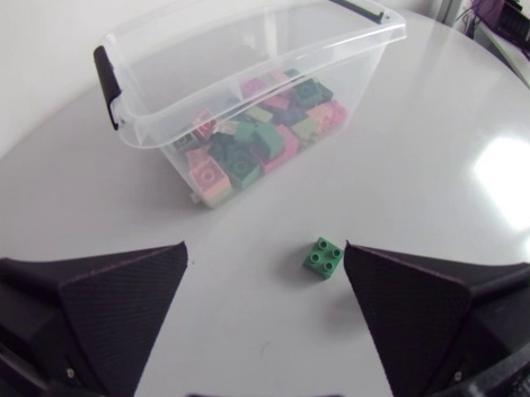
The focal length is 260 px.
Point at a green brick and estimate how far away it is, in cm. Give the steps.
Position in the image: (323, 258)
Endpoints: (314, 273), (332, 244)
Apparent size = sqrt((332 - 314)^2 + (273 - 244)^2) = 34 px
True size: about 3.4 cm
Distance = focal length * true size / apparent size = 260 * 3.4 / 34 = 26.0 cm
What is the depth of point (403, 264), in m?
0.064
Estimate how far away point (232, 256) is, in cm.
26.6
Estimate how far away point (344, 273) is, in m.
0.252
